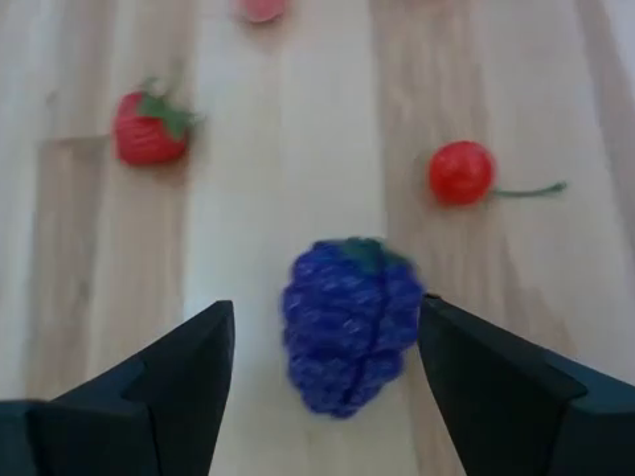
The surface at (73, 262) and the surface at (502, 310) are 18.8 centimetres apart.
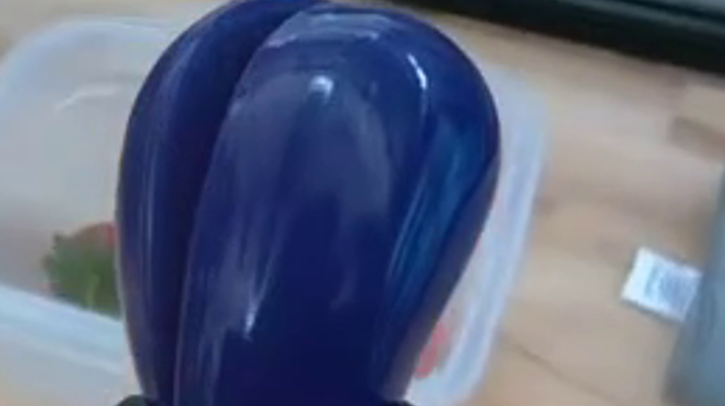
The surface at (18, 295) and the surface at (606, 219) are 22.5 centimetres apart.
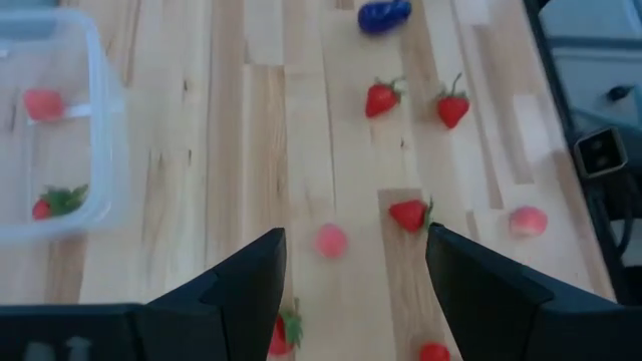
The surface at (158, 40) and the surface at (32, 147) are 16.0 centimetres apart.
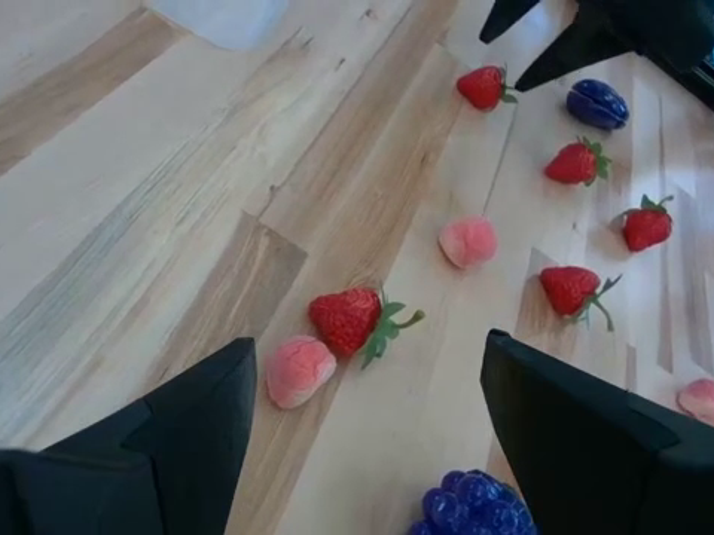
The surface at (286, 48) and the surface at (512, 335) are 23.5 centimetres apart.
